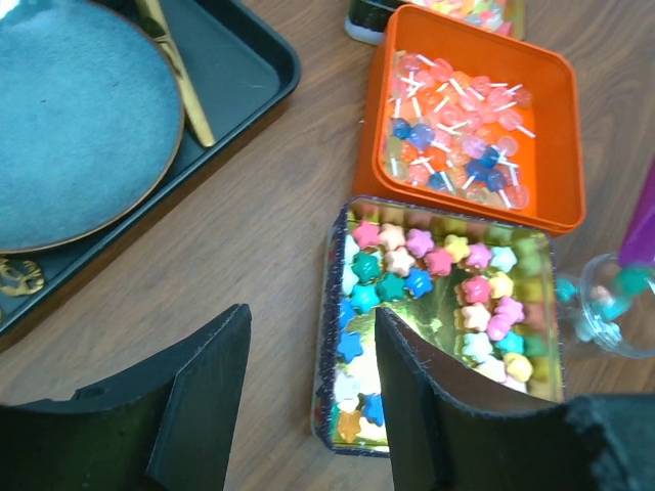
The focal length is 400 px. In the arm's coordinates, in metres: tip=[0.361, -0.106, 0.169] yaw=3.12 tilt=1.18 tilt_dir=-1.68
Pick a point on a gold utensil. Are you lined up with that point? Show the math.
Gold utensil: pixel (179, 72)
Going straight down, the gripper lands at: (278, 350)
Offset right in the image ≈ -0.095 m
Offset up in the image ≈ 0.226 m
Image right, in the arm's axes = (cos(yaw), sin(yaw)) = (cos(3.12), sin(3.12)) = (-1.000, 0.022)
Image up, in the arm's axes = (-sin(yaw), cos(yaw)) = (-0.022, -1.000)
Move = offset right × image right + offset up × image up = -0.095 × (-1.000, 0.022) + 0.226 × (-0.022, -1.000) = (0.090, -0.228) m
Goal = tip + move = (0.361, -0.106) + (0.090, -0.228) = (0.451, -0.334) m
Length of the move = √(0.090² + (-0.228)²) = 0.245 m
Lined up (within 0.02 m)? 0.245 ≥ 0.02, so no
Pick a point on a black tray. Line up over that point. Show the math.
Black tray: pixel (256, 50)
Going straight down, the gripper lands at: (278, 350)
Offset right in the image ≈ -0.033 m
Offset up in the image ≈ 0.264 m
Image right, in the arm's axes = (cos(yaw), sin(yaw)) = (cos(3.12), sin(3.12)) = (-1.000, 0.022)
Image up, in the arm's axes = (-sin(yaw), cos(yaw)) = (-0.022, -1.000)
Move = offset right × image right + offset up × image up = -0.033 × (-1.000, 0.022) + 0.264 × (-0.022, -1.000) = (0.027, -0.265) m
Goal = tip + move = (0.361, -0.106) + (0.027, -0.265) = (0.388, -0.371) m
Length of the move = √(0.027² + (-0.265)²) = 0.266 m
Lined up already (within 0.02 m)? 0.266 ≥ 0.02, so no
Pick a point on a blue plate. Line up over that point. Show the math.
Blue plate: pixel (72, 113)
Going straight down, the gripper lands at: (278, 350)
Offset right in the image ≈ -0.165 m
Offset up in the image ≈ 0.170 m
Image right, in the arm's axes = (cos(yaw), sin(yaw)) = (cos(3.12), sin(3.12)) = (-1.000, 0.022)
Image up, in the arm's axes = (-sin(yaw), cos(yaw)) = (-0.022, -1.000)
Move = offset right × image right + offset up × image up = -0.165 × (-1.000, 0.022) + 0.170 × (-0.022, -1.000) = (0.161, -0.174) m
Goal = tip + move = (0.361, -0.106) + (0.161, -0.174) = (0.522, -0.280) m
Length of the move = √(0.161² + (-0.174)²) = 0.237 m
Lined up already (within 0.02 m)? 0.237 ≥ 0.02, so no
